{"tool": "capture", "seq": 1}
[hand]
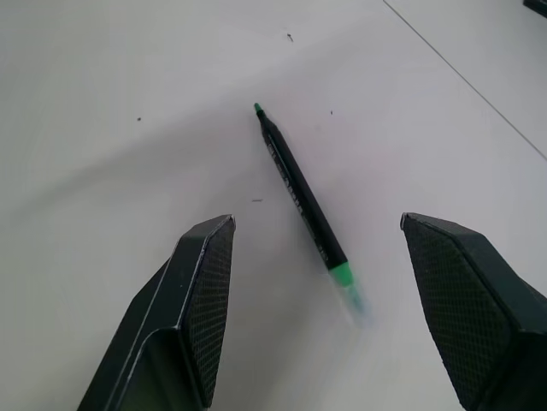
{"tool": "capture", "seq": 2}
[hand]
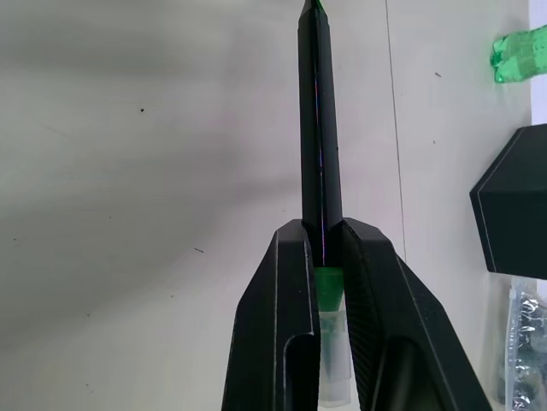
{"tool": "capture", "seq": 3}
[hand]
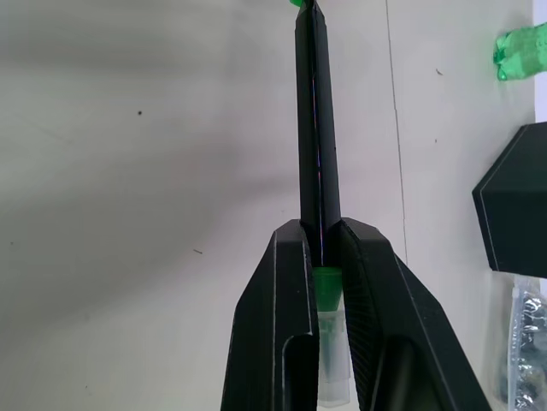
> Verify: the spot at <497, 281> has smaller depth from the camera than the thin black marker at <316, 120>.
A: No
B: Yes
A
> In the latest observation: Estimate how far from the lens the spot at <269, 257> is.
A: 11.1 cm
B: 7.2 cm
B
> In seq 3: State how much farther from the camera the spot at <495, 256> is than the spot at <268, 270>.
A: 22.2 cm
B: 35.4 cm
B
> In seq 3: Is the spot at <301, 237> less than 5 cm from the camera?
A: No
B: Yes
A
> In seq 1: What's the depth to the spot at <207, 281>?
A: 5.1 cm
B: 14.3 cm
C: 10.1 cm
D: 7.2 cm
D
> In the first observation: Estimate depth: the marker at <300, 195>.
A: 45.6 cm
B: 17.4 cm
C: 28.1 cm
B
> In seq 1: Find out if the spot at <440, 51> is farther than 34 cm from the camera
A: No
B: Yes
A
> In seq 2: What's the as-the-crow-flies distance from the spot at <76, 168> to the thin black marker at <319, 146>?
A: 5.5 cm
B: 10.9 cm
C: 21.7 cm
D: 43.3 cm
B
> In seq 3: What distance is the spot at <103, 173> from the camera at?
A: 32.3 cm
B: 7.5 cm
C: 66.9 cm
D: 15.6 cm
D
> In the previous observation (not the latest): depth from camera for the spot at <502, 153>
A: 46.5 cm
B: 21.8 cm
A
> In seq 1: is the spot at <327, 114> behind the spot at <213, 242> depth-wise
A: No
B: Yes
B
